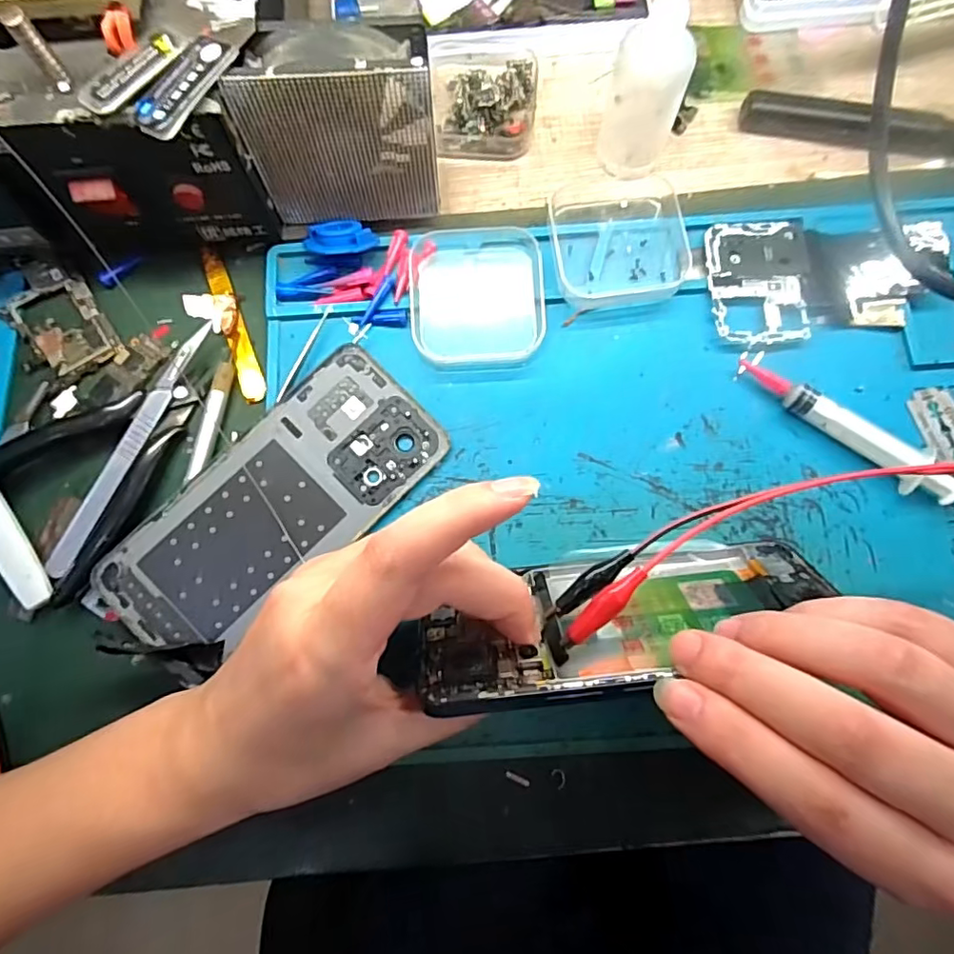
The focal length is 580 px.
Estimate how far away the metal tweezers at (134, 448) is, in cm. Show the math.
Edges: (206, 322), (51, 579)
True size parallel to the image plane ≈ 14.1 cm
Apparent size = sqrt((206 - 51)^2 + (579 - 322)^2) = 300 px
Depth = focal length * true size / apparent size = 580 * 14.1 / 300 = 27.3 cm
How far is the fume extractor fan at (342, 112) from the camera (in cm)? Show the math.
Edges: (221, 107), (431, 107)
True size parallel to the image plane ≈ 9.4 cm
Apparent size = 431 - 221 = 210 px
Depth = focal length * true size / apparent size = 580 * 9.4 / 210 = 26.0 cm
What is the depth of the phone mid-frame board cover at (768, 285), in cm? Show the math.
Edges: (759, 221), (759, 350)
True size parallel to the image plane ≈ 6.3 cm
Apparent size = 350 - 221 = 129 px
Depth = focal length * true size / apparent size = 580 * 6.3 / 129 = 28.3 cm
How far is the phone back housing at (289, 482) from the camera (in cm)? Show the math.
Edges: (133, 636), (406, 392)
True size parallel to the image plane ≈ 16.6 cm
Apparent size = sqrt((406 - 133)^2 + (636 - 392)^2) = 366 px
Depth = focal length * true size / apparent size = 580 * 16.6 / 366 = 26.3 cm
